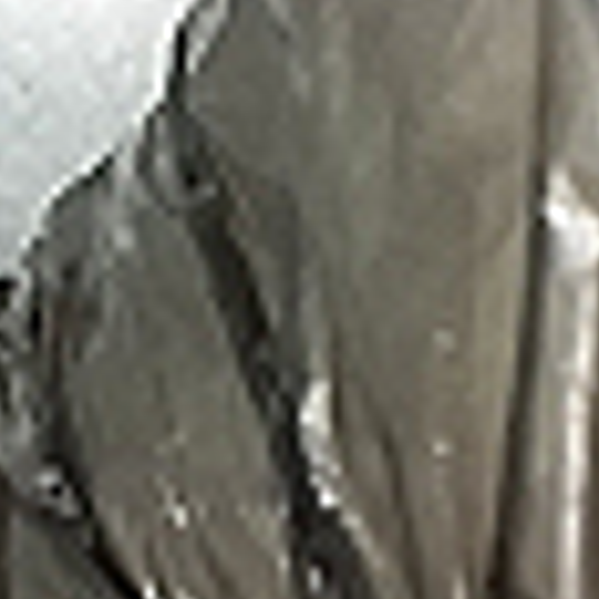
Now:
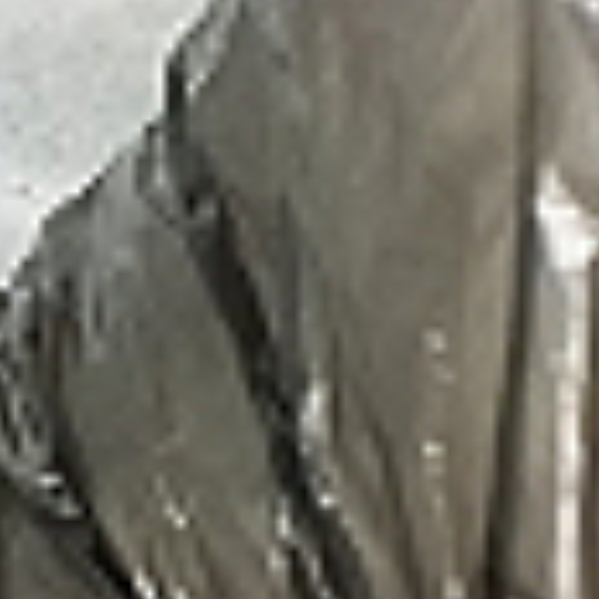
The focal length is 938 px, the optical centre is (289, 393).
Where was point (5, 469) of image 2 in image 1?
moved
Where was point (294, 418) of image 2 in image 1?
moved
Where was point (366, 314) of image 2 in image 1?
moved
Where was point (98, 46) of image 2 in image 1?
hidden
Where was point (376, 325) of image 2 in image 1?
moved
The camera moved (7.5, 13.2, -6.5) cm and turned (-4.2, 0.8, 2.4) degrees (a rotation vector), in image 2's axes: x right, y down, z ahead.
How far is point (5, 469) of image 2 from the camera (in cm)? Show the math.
Same point in image 1: it moved, so can't triangulate
Depth: about 14.7 cm
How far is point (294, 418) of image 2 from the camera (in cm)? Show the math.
Same point in image 1: it moved, so can't triangulate
Depth: about 12.5 cm
